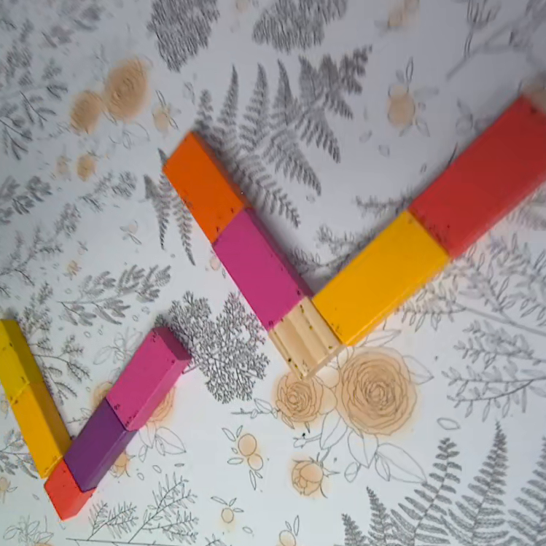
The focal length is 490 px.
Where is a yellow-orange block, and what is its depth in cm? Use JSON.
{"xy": [403, 258], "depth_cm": 22.8}
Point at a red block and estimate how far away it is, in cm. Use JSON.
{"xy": [505, 164], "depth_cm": 20.7}
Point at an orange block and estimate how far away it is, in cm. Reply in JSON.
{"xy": [213, 200], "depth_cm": 28.4}
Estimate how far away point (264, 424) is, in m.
0.280
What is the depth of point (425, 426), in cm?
23.4
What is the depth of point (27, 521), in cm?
39.1
